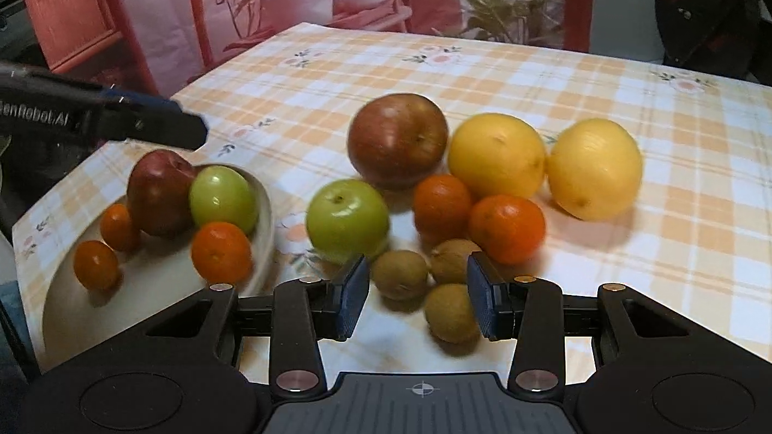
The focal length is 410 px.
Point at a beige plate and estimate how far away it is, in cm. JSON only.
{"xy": [159, 273], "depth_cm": 23.1}
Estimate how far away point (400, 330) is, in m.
0.189
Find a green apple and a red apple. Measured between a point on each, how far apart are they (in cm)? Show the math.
Green apple: pixel (347, 214), depth ≈ 20.7 cm
Red apple: pixel (398, 136), depth ≈ 24.3 cm
Difference in the image plane ≈ 5.0 cm
Depth difference = 24.3 − 20.7 = 3.6 cm
Straight-line distance = √(difference in the image plane² + depth difference²) = √(5.0² + 3.6²) = 6.2 cm
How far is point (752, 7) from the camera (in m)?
0.776
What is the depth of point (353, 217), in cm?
20.7
